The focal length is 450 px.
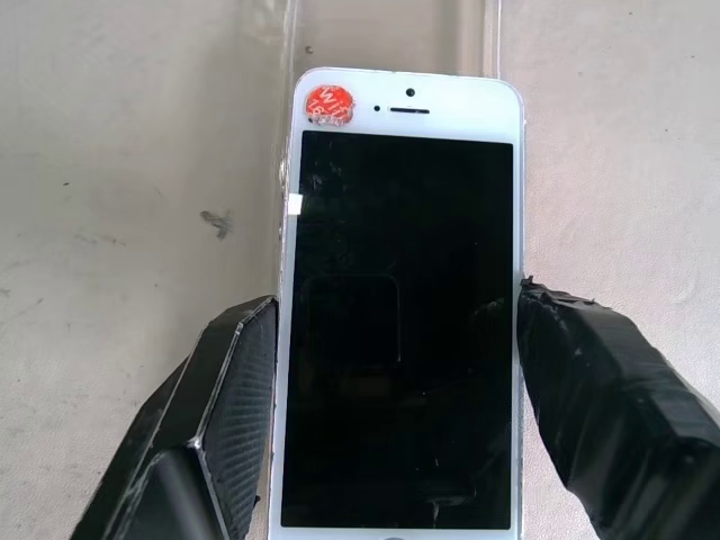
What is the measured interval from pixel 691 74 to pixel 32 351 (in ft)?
0.626

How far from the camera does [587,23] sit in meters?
0.124

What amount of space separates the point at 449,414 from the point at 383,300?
0.093 feet

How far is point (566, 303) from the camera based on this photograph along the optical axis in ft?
0.270

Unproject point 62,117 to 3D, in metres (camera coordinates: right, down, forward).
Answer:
(-0.073, -0.038, 0.110)

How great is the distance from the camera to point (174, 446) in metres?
0.057

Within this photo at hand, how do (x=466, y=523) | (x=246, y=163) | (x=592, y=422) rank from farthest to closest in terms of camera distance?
(x=246, y=163) > (x=466, y=523) > (x=592, y=422)

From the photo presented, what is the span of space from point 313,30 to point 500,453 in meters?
0.114

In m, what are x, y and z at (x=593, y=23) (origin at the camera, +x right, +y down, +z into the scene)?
(0.068, -0.070, 0.124)

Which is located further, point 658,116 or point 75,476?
point 658,116

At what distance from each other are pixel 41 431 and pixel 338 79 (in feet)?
0.357

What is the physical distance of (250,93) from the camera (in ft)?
0.376

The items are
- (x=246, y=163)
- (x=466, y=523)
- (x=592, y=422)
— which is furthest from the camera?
(x=246, y=163)

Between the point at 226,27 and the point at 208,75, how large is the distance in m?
0.014

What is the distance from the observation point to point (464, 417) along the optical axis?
0.313ft

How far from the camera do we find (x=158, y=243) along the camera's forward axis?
11.0 cm

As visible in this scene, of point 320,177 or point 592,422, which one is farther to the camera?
point 320,177

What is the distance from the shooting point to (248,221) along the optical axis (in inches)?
4.39

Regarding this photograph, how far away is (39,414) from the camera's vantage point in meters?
0.103

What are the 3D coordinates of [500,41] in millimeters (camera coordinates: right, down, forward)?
(40, -64, 122)

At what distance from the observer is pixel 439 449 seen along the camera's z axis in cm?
9.5

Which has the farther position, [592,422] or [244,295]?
[244,295]

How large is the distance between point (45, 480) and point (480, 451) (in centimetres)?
10.0
